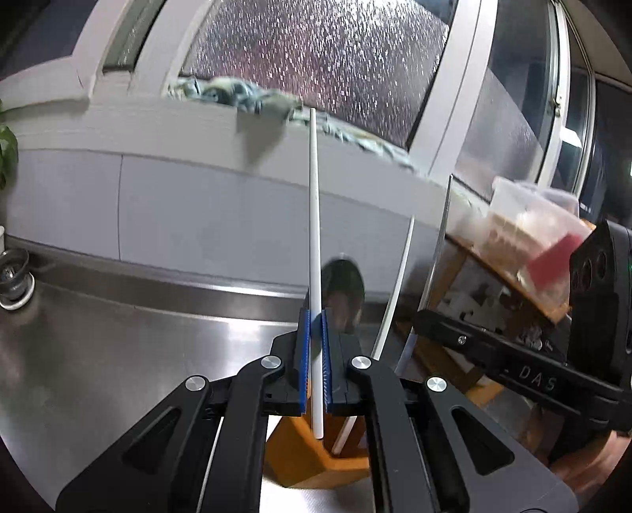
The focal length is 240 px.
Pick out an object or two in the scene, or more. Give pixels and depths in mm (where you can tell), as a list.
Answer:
- white chopstick [313,205]
- metal spoon [343,288]: 151 mm
- steel bench [119,336]: 198 mm
- wooden holder [304,458]: 107 mm

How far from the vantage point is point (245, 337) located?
28.5 cm

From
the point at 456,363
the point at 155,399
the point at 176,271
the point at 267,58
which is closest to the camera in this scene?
the point at 155,399

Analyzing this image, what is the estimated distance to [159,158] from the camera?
0.650 feet

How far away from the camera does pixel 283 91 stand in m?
0.239

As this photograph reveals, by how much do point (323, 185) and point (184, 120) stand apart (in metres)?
0.170

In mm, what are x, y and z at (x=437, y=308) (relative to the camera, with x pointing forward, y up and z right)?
(404, -100, 224)

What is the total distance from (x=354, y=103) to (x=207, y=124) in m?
0.185

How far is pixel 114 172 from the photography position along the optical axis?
184 mm

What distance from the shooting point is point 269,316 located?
322 millimetres

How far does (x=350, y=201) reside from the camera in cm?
29.2

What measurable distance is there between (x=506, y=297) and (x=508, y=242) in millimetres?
96

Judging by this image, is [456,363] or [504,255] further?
[456,363]

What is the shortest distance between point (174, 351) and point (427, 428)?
0.862ft

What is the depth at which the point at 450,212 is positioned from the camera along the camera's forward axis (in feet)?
1.187

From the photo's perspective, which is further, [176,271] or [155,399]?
[176,271]

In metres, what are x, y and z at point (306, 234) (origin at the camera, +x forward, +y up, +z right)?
(0.299, 0.024, -0.012)

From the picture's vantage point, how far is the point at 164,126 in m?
0.183
